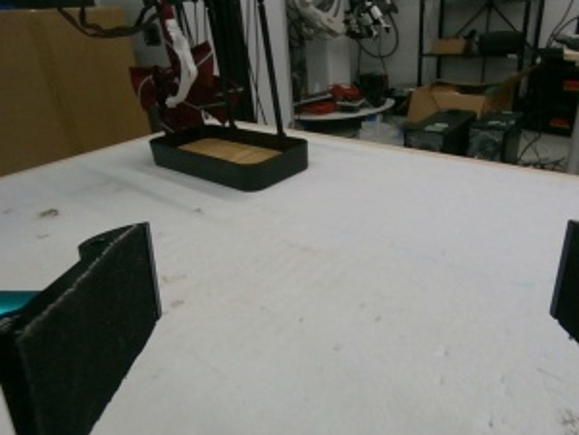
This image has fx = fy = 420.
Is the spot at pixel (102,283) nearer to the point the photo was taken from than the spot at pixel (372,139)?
yep

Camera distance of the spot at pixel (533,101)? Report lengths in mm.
2490

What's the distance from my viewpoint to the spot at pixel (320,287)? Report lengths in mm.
273

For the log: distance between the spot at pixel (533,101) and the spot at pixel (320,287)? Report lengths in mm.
2775

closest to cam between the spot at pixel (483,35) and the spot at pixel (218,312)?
spot at pixel (218,312)

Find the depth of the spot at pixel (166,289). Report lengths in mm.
289

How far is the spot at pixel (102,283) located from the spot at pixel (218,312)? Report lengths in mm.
195

